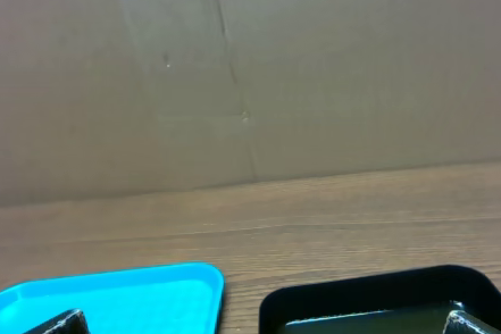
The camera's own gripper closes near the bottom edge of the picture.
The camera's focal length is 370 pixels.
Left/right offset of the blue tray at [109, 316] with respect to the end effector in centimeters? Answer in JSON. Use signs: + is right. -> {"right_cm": -16.8}
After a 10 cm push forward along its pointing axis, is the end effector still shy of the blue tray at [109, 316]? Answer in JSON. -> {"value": true}
